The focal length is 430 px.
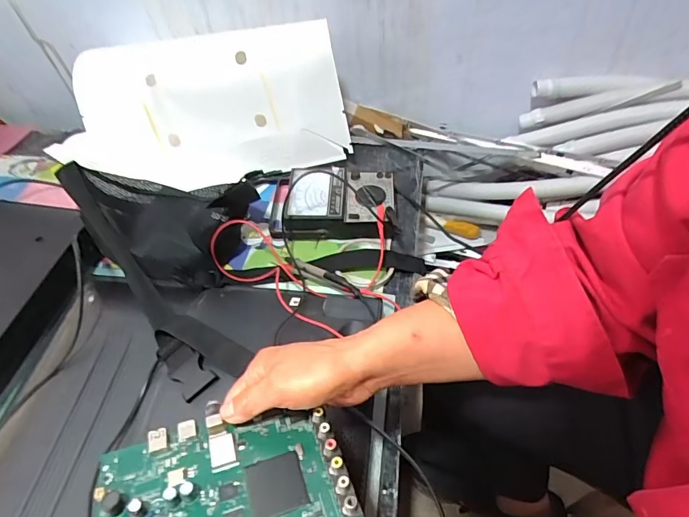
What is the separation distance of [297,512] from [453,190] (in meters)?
0.687

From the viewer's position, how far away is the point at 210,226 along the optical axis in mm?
605

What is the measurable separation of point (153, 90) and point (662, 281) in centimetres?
66.4

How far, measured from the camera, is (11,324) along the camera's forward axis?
20.56 inches

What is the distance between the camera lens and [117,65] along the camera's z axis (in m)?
0.647

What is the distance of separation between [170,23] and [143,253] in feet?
1.440

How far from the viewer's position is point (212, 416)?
0.335m

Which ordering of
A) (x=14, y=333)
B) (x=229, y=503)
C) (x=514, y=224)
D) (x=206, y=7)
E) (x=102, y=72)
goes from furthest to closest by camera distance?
(x=206, y=7), (x=102, y=72), (x=14, y=333), (x=514, y=224), (x=229, y=503)

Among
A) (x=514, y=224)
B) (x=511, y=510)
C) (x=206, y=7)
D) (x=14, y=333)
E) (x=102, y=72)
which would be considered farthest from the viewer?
(x=206, y=7)

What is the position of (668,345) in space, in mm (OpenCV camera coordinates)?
(200, 54, 268)

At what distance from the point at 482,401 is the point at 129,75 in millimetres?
651

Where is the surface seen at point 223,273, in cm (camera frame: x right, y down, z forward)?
(-16.5, 2.1, 59.5)

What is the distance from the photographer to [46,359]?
0.522 m

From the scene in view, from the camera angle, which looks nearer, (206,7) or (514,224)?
(514,224)

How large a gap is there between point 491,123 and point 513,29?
0.194 m

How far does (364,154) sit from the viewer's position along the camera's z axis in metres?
0.764

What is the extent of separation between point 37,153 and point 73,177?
1.152 ft

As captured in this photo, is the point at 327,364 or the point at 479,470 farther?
the point at 479,470

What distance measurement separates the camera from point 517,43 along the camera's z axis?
2.567ft

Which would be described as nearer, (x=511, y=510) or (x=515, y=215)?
(x=515, y=215)

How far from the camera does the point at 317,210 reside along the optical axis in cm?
63.3

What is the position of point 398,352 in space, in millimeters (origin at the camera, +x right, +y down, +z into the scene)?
(41, 71, 327)

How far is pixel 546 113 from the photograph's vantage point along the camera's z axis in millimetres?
780
